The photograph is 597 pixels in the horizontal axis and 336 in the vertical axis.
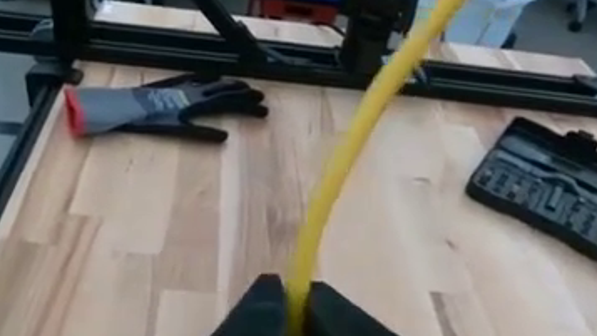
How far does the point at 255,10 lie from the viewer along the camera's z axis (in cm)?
223.8

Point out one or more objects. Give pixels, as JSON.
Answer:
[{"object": "curve", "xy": [377, 89]}, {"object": "yellow cord", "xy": [295, 321]}]

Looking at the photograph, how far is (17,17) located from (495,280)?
622mm

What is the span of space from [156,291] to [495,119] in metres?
0.50

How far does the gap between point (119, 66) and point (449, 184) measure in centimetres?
40.6

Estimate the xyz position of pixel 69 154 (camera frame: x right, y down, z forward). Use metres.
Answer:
(-0.222, -0.013, 0.506)

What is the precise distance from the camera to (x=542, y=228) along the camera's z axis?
54.9cm

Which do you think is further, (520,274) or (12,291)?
(520,274)

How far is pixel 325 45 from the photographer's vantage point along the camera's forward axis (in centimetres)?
78.9

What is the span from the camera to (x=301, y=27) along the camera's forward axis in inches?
32.69

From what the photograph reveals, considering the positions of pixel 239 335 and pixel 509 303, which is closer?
pixel 239 335

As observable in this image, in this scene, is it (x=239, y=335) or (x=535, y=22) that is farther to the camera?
(x=535, y=22)

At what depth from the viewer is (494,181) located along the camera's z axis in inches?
22.66

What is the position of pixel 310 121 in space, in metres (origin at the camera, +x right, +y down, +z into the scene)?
(0.011, -0.053, 0.633)

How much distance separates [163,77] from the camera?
649mm

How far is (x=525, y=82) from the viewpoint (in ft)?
2.56

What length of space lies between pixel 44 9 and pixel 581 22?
9.517 ft

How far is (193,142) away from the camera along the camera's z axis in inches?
21.89
